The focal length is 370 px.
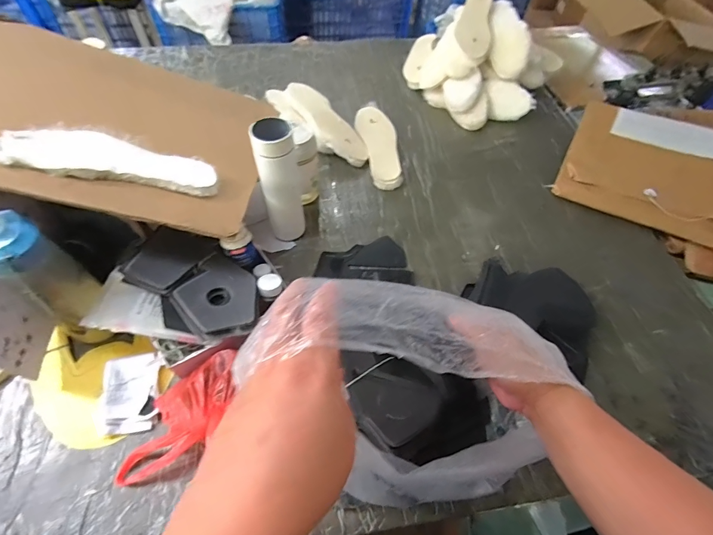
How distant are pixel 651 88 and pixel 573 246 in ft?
1.75

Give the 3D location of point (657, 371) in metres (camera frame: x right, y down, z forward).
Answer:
(0.476, 0.164, 0.579)

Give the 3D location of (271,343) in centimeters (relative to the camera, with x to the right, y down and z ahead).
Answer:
(-4.9, 4.4, 21.3)

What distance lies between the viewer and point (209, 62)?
102.1 centimetres

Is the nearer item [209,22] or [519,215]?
[519,215]

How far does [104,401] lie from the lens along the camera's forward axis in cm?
51.8

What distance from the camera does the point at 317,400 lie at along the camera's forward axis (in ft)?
0.61

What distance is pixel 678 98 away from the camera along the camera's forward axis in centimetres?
94.4

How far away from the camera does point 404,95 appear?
0.97 metres

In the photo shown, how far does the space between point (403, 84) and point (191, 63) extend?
0.59 metres

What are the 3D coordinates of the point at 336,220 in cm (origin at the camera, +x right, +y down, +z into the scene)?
(-4.1, -9.6, 74.3)

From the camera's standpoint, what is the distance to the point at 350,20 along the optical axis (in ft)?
6.67

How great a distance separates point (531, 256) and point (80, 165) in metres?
0.73

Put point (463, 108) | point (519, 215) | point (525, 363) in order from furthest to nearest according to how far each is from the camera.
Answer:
1. point (463, 108)
2. point (519, 215)
3. point (525, 363)

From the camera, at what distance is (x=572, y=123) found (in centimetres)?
89.6

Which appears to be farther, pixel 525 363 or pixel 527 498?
pixel 527 498

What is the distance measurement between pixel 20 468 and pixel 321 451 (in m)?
0.55

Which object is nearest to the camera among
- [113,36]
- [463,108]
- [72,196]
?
[72,196]

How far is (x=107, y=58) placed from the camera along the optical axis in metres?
0.74

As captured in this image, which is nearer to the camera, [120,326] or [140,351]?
[120,326]

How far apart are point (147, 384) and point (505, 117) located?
0.94 meters

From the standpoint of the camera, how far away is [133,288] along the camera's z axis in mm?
528

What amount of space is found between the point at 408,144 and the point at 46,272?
72.5cm
